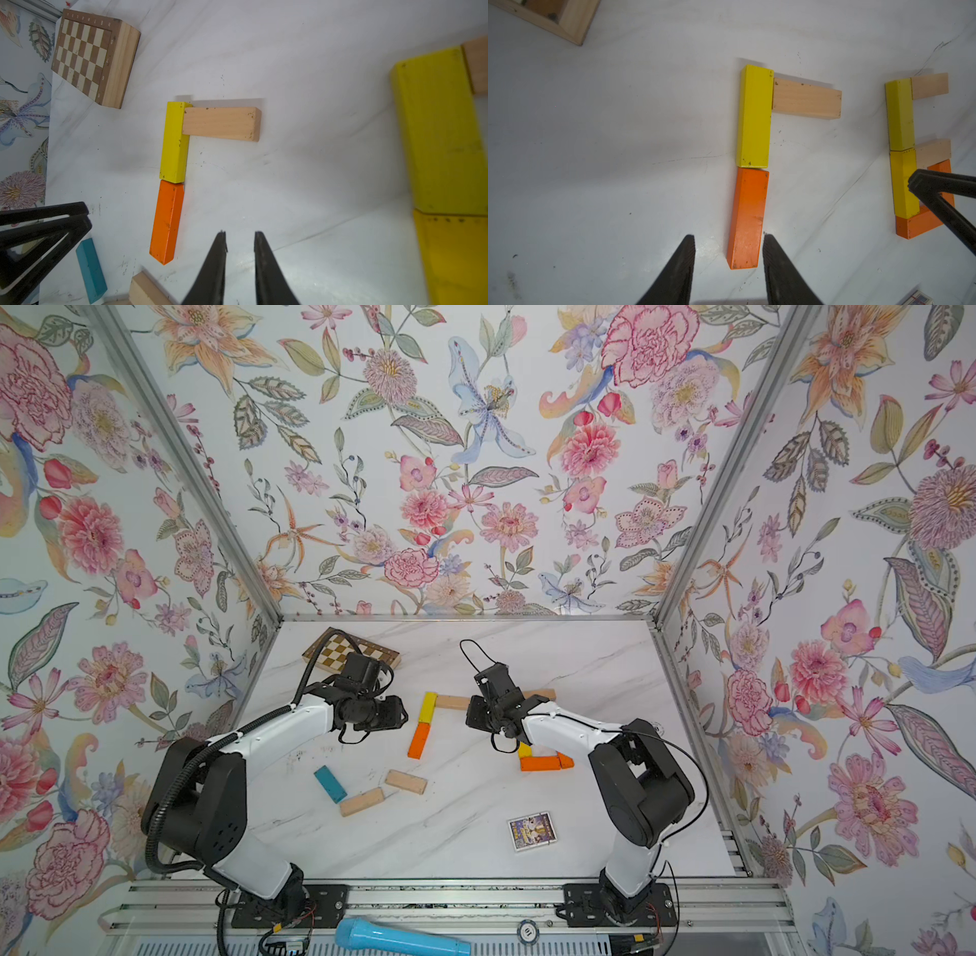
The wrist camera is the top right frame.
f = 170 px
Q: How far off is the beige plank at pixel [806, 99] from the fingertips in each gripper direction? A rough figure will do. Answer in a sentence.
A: Go 3 inches to the right, 2 inches up and 5 inches forward.
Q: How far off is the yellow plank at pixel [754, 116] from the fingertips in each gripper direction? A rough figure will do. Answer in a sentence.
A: Go 1 inch to the right, 2 inches up and 4 inches forward.
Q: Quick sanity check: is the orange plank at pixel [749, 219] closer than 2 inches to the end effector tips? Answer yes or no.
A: no
